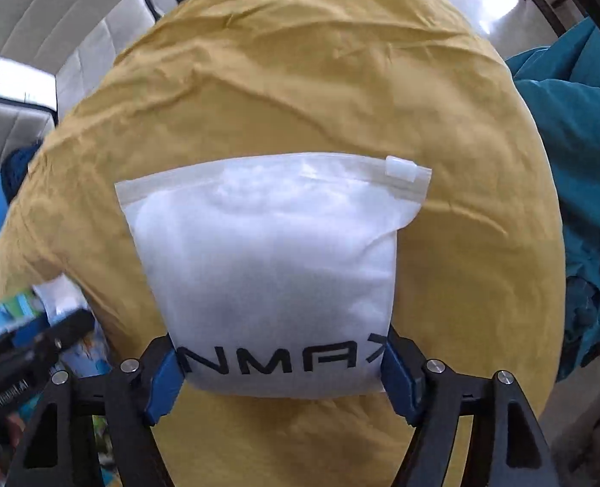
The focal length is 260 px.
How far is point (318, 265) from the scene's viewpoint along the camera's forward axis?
8.0cm

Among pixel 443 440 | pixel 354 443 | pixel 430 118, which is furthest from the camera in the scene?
pixel 354 443

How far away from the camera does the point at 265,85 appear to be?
0.399 ft

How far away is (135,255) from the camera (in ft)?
0.505

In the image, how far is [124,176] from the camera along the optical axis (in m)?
0.141

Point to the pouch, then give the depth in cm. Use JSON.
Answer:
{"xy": [271, 261], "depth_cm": 8.0}

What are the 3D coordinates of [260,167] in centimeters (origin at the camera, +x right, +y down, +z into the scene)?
(-1.4, -2.7, 9.2)

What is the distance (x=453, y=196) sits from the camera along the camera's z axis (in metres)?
0.118

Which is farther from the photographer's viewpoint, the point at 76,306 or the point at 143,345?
the point at 143,345

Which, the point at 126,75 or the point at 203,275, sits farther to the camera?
the point at 126,75

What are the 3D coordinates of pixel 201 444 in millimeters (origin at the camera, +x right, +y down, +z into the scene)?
(-95, 203, 195)

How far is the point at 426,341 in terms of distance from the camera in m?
0.138

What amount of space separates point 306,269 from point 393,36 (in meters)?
0.138

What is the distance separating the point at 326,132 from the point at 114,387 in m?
0.137

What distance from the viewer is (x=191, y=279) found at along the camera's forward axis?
0.080 metres

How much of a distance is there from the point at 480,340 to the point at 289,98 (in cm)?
18.2

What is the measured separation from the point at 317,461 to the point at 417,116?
269mm

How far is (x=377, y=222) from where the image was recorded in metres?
0.087
